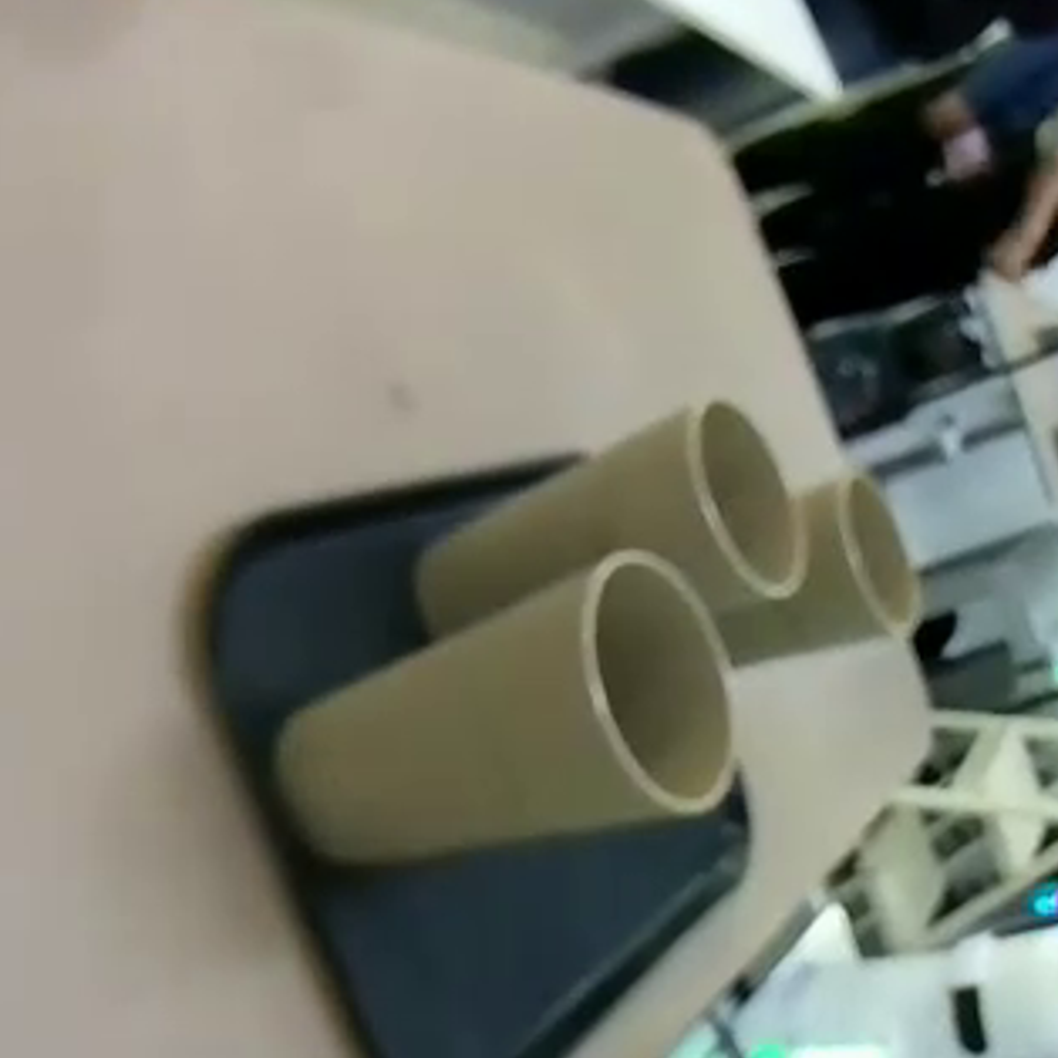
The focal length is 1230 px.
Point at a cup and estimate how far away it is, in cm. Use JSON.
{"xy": [571, 712], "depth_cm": 36.7}
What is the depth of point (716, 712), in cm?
43.1
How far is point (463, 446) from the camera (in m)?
0.613
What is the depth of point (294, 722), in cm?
45.5
